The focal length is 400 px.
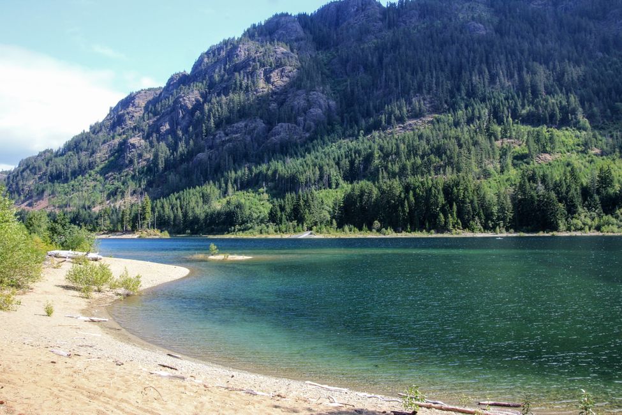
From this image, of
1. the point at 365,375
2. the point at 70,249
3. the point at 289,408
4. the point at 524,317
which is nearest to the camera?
the point at 289,408

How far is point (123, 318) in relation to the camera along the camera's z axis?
30.8 m

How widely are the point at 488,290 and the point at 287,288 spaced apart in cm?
2112

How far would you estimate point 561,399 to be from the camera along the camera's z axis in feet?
52.8

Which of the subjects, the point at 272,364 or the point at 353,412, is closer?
the point at 353,412

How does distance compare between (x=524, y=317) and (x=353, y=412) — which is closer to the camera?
(x=353, y=412)

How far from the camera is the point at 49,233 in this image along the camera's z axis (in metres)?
69.8

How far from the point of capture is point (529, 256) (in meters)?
73.9

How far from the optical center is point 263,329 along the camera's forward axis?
27859 millimetres

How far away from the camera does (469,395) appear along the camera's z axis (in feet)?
54.4

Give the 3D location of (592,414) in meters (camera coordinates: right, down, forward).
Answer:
(8.05, 5.89, 11.52)

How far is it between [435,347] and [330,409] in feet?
39.8

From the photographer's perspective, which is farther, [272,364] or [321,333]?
[321,333]

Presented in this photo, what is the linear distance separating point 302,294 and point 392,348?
18.9 metres

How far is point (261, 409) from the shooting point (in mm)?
12711

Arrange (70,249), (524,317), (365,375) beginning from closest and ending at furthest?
(365,375) < (524,317) < (70,249)

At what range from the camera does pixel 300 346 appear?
23875 millimetres

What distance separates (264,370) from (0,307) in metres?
18.8

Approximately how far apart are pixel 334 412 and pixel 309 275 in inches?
1689

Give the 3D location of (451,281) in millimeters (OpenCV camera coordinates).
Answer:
(16499, 8737, 47438)

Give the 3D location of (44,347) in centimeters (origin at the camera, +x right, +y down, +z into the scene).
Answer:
(-1212, 635, 1839)

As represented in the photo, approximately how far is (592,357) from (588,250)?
234ft

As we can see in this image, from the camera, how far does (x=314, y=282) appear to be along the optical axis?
49656 mm
